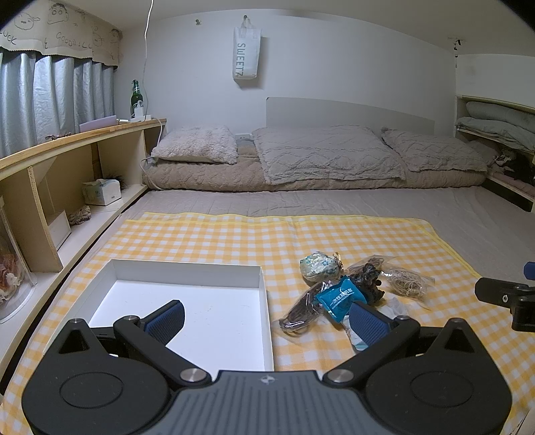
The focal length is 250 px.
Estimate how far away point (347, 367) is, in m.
0.064
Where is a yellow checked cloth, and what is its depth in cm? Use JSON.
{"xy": [272, 242], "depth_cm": 64.3}
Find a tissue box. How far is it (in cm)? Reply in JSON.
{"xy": [99, 192], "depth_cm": 74.1}
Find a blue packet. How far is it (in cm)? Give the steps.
Location: (337, 299)
Edge pixels: (326, 310), (357, 287)
Apparent size = sqrt((357 - 326)**2 + (310 - 287)**2) = 39 px
True size ~ 6.3 cm
Distance from the camera = focal length * true size / apparent size = 250 * 6.3 / 39 = 40.4 cm
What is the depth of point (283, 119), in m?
1.238
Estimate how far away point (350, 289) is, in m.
0.389
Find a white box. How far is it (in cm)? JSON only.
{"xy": [225, 333], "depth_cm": 36.7}
